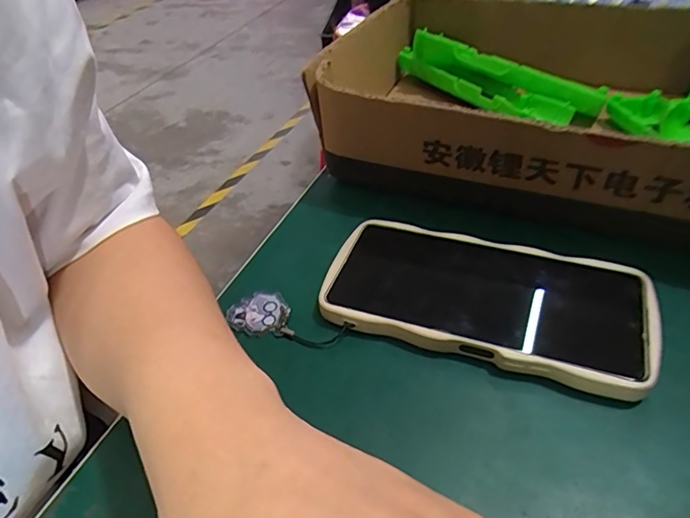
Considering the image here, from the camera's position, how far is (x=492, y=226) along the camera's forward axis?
1.114 feet

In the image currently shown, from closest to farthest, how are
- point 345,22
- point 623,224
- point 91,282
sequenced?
point 91,282 → point 623,224 → point 345,22

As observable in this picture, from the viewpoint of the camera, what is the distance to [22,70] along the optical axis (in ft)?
0.586

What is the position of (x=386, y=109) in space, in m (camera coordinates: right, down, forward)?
(0.026, -0.093, 0.310)

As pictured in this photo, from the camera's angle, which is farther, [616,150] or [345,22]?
[345,22]

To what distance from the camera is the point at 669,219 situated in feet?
0.923

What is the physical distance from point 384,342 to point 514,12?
0.338 metres

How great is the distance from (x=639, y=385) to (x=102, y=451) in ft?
0.804

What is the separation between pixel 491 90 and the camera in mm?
411

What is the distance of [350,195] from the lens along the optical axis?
373mm

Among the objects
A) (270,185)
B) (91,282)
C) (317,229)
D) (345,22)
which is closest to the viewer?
(91,282)

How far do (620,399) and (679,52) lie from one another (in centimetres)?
31.8

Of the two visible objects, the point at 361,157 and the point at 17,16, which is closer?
the point at 17,16

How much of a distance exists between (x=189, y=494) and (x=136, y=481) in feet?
0.335

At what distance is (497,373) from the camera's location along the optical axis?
247 mm

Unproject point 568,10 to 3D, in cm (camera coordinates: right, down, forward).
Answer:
(18.3, -20.3, 40.8)

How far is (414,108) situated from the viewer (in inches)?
11.77

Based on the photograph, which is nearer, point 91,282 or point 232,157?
point 91,282

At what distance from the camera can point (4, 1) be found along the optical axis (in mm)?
172

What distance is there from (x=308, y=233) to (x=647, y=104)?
0.899 ft

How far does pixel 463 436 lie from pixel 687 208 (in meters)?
0.177

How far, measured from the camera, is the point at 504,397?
237mm

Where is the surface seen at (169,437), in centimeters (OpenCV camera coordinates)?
(-5.4, 5.5, 15.4)
